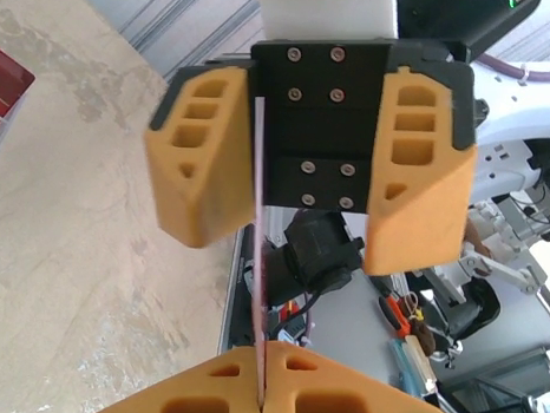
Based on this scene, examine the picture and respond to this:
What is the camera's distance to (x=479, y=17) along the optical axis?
0.22 m

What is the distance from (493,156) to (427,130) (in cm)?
36.8

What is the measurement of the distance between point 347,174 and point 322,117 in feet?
0.08

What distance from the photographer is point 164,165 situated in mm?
124

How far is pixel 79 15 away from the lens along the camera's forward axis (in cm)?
57.5

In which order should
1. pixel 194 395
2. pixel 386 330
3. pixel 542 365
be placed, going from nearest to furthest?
1. pixel 194 395
2. pixel 386 330
3. pixel 542 365

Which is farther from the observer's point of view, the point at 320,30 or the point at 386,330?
the point at 386,330

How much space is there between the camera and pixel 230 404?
2.75 inches

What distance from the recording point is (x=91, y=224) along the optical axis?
0.41 meters

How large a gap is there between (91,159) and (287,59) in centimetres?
34.3

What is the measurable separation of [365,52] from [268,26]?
43 millimetres

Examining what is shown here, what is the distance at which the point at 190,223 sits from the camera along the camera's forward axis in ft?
0.39

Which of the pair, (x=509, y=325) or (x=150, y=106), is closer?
(x=150, y=106)

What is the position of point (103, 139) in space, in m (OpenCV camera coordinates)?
(-0.185, -0.072, 0.486)

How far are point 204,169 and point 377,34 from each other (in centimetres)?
9.4

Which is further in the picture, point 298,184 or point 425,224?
point 298,184

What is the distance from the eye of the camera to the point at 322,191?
0.19 metres

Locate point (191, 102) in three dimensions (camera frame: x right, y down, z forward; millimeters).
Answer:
(-27, -33, 145)

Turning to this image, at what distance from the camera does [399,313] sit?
3.049ft

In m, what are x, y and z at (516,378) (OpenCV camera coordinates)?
(1.530, 1.088, 2.984)

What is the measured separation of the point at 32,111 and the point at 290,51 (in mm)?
348

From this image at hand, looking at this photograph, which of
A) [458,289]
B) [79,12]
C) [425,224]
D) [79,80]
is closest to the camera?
[425,224]

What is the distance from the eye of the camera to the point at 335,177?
0.18 metres
